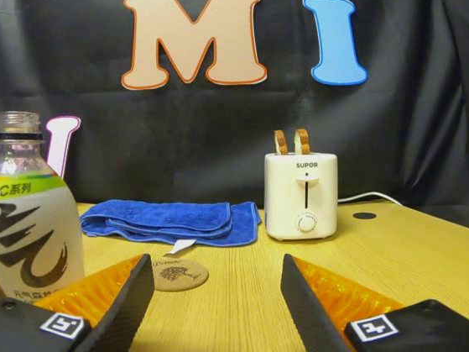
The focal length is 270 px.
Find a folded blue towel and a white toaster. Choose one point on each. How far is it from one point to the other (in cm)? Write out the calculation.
Folded blue towel: pixel (169, 221), depth: about 49.1 cm
White toaster: pixel (301, 194), depth: about 42.7 cm
Difference across the image: about 24.7 cm
Depth difference = 49.1 - 42.7 = 6.4 cm
Total distance = sqrt(difference across the image^2 + depth difference^2) = sqrt(24.7^2 + 6.4^2) = 25.5 cm
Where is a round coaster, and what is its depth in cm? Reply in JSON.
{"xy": [179, 274], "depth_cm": 32.3}
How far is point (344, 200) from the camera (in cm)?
71.7
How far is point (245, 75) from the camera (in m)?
0.70
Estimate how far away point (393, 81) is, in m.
0.71
